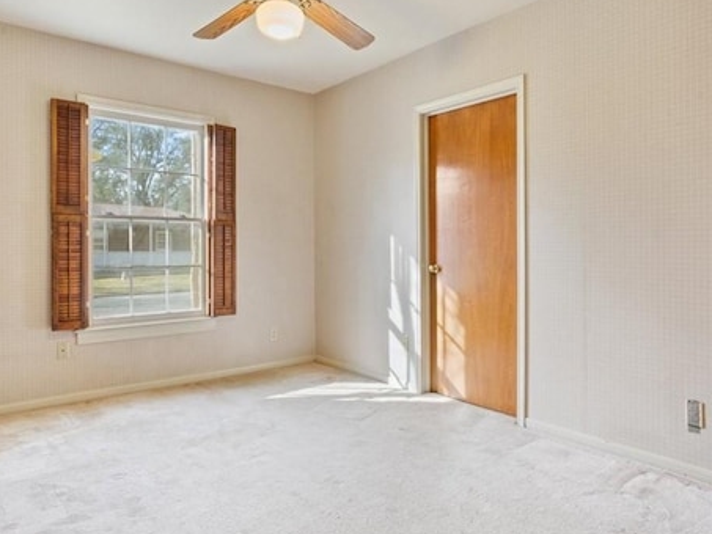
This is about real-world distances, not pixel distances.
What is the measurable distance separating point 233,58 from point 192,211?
1262 mm

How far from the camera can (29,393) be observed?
11.8 ft

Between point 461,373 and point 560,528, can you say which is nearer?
point 560,528

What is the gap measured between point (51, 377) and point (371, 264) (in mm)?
2522

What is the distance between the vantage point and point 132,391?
3.98 metres

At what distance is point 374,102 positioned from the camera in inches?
171

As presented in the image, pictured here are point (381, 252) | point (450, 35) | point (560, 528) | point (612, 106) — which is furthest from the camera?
point (381, 252)

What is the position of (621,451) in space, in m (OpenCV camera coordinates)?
(1.40, 0.97, 2.74)

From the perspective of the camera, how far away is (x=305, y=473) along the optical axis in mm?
2554

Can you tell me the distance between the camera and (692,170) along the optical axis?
247 cm

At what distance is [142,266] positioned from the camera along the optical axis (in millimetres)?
4097

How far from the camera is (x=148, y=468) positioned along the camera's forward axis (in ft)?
8.59

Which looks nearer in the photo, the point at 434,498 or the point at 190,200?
the point at 434,498

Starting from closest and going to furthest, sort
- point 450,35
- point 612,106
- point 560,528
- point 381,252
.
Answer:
point 560,528, point 612,106, point 450,35, point 381,252

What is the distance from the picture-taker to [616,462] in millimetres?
2673

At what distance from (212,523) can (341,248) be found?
2.95 metres

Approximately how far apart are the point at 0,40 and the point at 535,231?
367 centimetres

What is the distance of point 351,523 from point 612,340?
5.55 feet

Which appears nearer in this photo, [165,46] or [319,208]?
[165,46]

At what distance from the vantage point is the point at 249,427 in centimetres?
320

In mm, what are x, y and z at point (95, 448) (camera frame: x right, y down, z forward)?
(-1431, 996, 2889)

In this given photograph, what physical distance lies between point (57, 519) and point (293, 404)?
1.72 m

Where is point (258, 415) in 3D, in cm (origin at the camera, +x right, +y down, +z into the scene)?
(-64, 97, 343)
